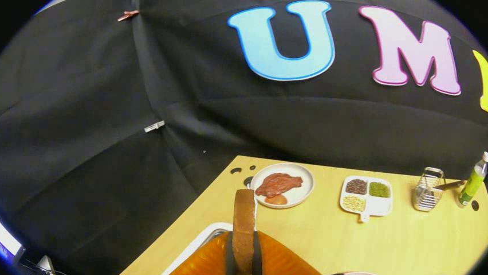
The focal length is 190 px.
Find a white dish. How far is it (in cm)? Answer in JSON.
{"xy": [298, 193], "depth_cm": 54.1}
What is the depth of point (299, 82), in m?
0.539
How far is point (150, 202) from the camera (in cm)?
77.9
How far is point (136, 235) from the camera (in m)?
0.693
